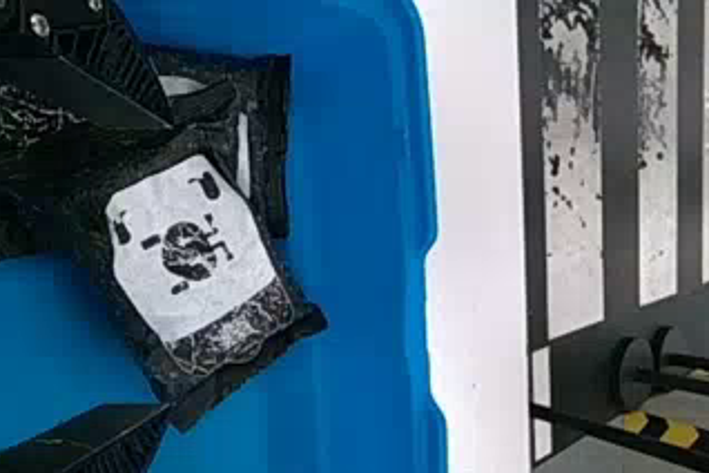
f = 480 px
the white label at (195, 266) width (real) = 6 cm
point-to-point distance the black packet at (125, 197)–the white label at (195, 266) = 4 cm
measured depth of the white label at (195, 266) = 19 cm
